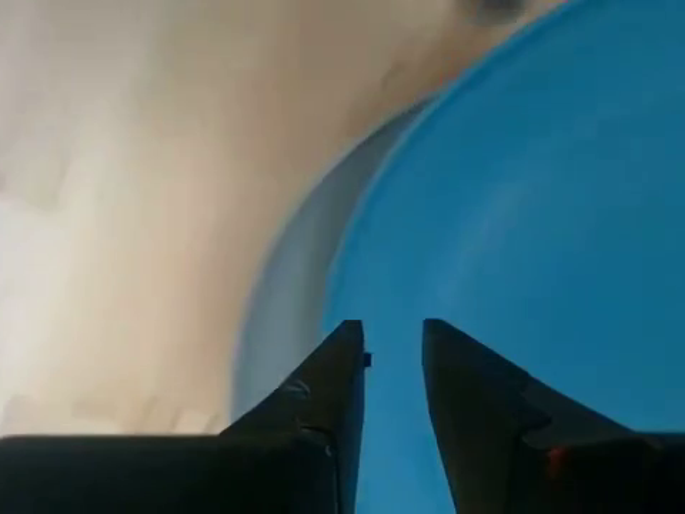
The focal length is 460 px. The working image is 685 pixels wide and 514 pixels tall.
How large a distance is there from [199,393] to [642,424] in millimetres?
176

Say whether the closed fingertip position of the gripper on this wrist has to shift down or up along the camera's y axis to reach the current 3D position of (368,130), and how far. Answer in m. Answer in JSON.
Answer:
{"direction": "up", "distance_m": 0.074}

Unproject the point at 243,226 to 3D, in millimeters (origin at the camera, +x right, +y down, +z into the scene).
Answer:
(-41, -13, 193)

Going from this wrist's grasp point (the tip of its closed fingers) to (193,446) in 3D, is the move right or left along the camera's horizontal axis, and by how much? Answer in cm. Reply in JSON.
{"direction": "left", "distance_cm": 2.3}

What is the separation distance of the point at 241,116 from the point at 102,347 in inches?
4.36

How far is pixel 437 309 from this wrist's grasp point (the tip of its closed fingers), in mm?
65

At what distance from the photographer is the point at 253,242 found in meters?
0.193

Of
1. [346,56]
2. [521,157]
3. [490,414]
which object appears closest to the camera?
[490,414]

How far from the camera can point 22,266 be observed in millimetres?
184

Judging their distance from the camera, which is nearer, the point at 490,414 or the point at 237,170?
the point at 490,414

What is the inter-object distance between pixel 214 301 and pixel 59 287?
0.202ft

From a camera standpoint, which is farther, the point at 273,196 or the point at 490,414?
the point at 273,196

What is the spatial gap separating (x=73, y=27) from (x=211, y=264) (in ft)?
0.350

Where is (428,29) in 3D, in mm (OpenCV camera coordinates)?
(37, -97, 196)

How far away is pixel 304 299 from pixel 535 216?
96mm

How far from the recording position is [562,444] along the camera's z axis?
0.051 m

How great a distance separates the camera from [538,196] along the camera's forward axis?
0.165m

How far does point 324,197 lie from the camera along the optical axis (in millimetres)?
195

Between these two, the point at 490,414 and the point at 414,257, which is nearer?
the point at 490,414

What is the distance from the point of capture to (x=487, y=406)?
68 millimetres

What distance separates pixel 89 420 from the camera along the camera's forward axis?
19.0cm

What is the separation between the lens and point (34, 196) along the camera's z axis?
7.21 inches

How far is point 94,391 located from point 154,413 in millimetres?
26

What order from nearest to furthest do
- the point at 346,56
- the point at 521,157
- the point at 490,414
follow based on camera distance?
the point at 490,414, the point at 521,157, the point at 346,56

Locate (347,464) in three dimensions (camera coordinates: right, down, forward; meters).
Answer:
(0.001, 0.033, 0.072)

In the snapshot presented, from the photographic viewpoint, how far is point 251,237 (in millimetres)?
193

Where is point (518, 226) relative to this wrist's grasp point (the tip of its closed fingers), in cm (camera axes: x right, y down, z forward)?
(5.2, -3.1, 5.7)
